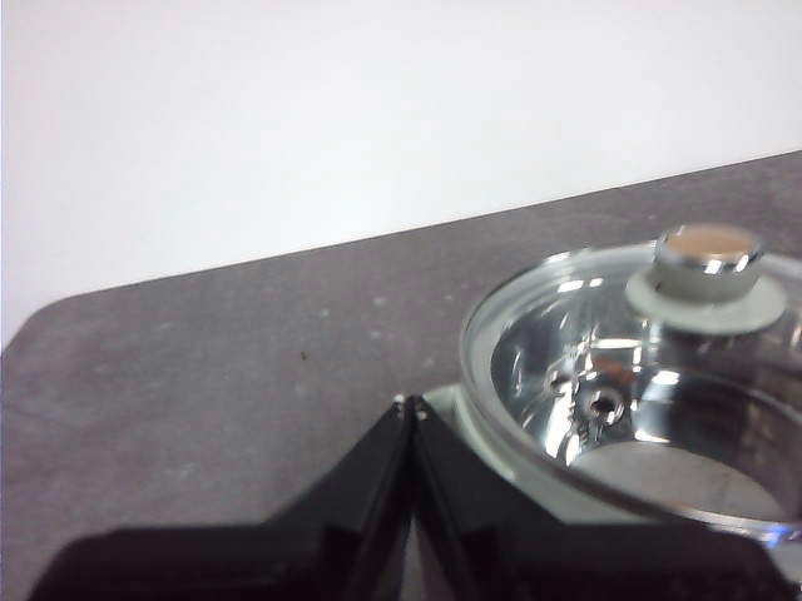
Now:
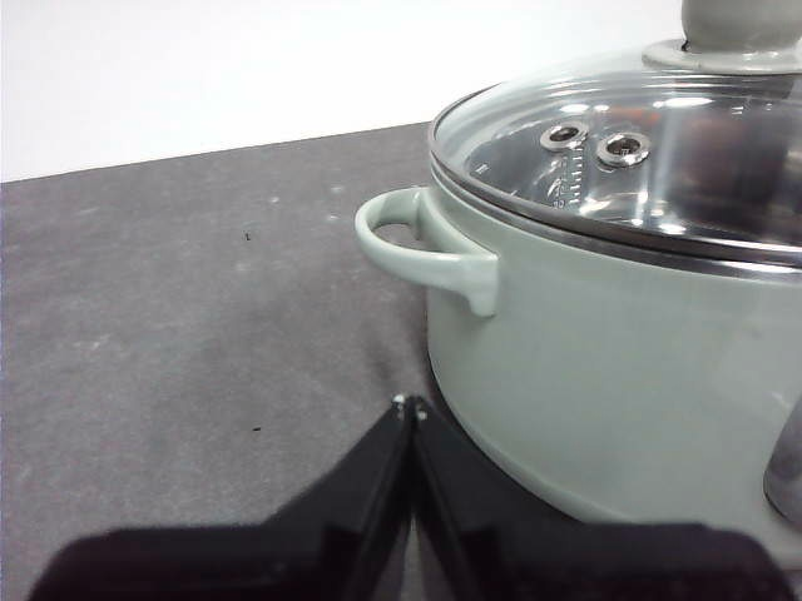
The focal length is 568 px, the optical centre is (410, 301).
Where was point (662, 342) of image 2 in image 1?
hidden
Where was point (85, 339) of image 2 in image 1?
[174, 468]
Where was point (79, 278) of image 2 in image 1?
[163, 401]
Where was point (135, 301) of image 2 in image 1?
[212, 426]
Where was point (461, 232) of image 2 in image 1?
[485, 443]
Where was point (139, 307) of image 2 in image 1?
[216, 433]
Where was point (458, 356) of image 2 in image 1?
hidden
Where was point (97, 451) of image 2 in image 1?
hidden
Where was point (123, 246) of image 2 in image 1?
[197, 365]
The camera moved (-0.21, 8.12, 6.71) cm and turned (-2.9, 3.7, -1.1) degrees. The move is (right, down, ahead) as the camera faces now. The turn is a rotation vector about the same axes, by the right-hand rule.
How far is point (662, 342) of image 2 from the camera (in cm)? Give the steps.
In image 1: hidden, so can't triangulate
Estimated depth ≈ 16.8 cm
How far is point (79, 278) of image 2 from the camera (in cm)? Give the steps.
In image 1: (163, 401)
Lens distortion: small
Without the rotation = (163, 401) rotated by (2.9, -3.7, 1.1) degrees = (118, 369)
Shift in y = 369 − 278 = 91 px
Pixels from centre = 369 − 301 = 68 px
Depth = (focal length × move down − pixels from centre × move ahead) ÷ shift = (568 × 8.12 − 68 × 6.71) ÷ 91 = (4612.16 − 456.28) ÷ 91 = 4155.88 ÷ 91 = 45.7 cm
